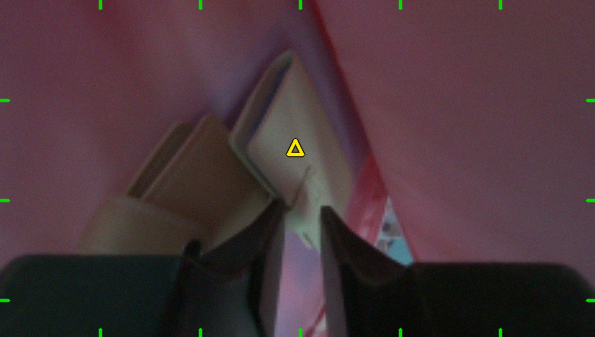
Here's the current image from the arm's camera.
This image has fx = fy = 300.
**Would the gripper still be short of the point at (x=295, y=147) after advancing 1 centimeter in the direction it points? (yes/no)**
yes

